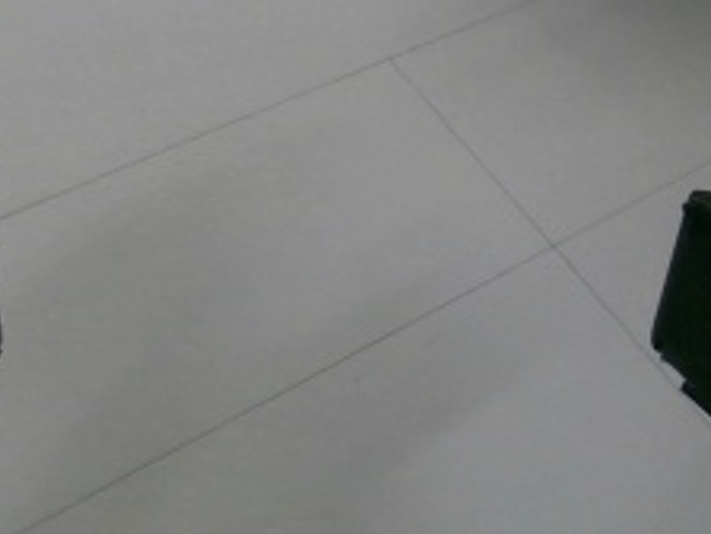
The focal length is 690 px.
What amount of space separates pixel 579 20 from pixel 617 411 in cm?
15.7

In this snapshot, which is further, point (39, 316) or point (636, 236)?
point (636, 236)

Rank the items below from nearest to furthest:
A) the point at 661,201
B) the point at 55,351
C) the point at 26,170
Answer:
the point at 55,351
the point at 26,170
the point at 661,201

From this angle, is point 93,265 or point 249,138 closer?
point 93,265

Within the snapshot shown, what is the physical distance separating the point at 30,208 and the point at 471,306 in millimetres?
140

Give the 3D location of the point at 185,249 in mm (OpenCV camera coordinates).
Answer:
(-52, -5, 208)

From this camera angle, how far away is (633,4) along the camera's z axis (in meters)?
0.285

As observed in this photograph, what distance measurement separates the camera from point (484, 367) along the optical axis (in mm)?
200

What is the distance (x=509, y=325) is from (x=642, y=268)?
0.049m

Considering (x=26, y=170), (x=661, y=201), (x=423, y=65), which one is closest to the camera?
(x=26, y=170)

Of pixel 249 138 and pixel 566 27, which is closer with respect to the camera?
pixel 249 138

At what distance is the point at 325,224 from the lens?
21.8cm

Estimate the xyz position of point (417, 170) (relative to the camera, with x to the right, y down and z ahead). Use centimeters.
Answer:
(2.0, -3.2, 23.2)

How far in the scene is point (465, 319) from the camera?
207mm

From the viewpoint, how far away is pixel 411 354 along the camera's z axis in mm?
199

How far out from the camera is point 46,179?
214mm

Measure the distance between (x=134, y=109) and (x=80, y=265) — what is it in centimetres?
6.4

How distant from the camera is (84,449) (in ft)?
0.570

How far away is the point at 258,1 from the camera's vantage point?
0.266 meters

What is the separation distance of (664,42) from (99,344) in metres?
0.233

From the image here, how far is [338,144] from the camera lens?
23.5cm

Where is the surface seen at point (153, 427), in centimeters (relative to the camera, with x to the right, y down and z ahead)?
(-5.4, 4.3, 17.9)

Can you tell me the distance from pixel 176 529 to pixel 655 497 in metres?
0.123
